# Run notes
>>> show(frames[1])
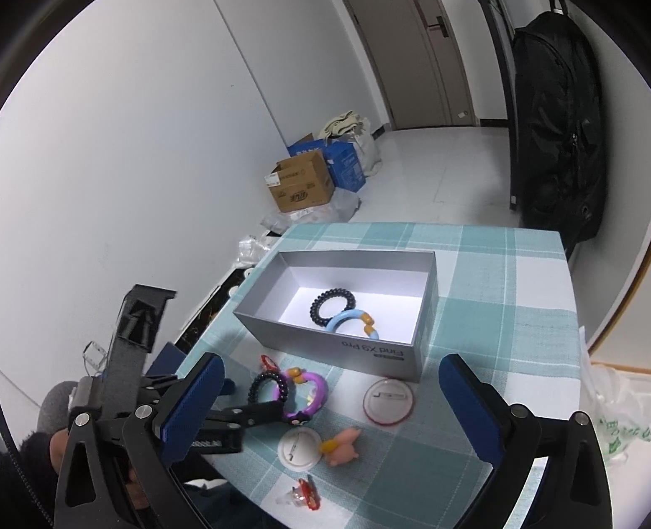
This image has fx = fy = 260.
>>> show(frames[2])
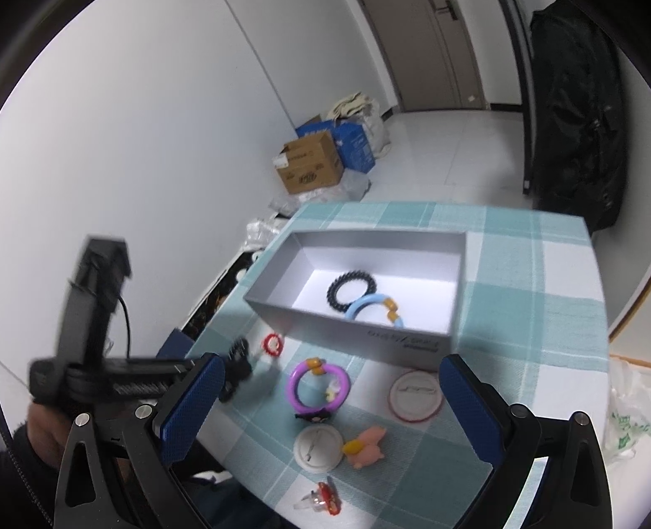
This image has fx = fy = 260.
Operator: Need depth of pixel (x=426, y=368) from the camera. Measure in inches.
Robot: 6.8
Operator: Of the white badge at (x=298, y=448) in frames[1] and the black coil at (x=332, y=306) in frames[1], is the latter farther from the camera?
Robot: yes
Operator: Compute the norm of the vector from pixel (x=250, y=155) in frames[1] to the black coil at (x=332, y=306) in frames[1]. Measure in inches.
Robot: 43.0
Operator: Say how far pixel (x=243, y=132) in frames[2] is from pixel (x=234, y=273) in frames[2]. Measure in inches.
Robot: 25.5
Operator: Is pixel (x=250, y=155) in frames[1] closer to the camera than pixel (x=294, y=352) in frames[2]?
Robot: no
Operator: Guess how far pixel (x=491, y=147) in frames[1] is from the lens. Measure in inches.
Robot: 54.1
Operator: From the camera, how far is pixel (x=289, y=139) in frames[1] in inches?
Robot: 52.3
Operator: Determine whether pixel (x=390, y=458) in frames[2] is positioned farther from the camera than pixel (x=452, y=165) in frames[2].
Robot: no
